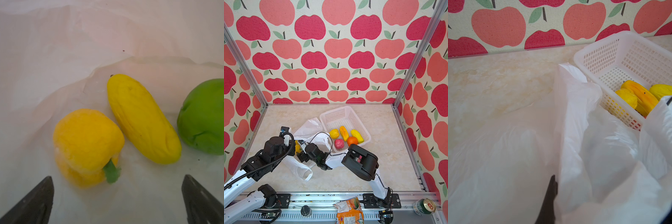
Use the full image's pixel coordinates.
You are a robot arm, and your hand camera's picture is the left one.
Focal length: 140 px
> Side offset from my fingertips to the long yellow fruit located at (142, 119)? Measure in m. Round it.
0.03 m right
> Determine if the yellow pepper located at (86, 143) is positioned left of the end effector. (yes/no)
yes
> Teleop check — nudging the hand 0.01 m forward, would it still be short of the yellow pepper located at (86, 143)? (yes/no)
yes
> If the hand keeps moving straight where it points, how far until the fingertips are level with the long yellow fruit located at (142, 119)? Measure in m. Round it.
around 0.07 m
